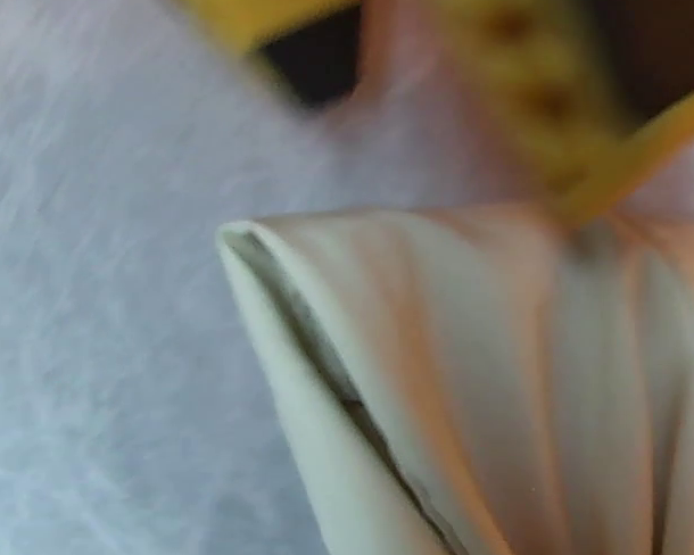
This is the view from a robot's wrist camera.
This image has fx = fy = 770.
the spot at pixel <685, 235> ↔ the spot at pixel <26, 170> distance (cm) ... 17.8
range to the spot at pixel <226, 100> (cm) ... 18.3
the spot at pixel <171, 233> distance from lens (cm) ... 16.8
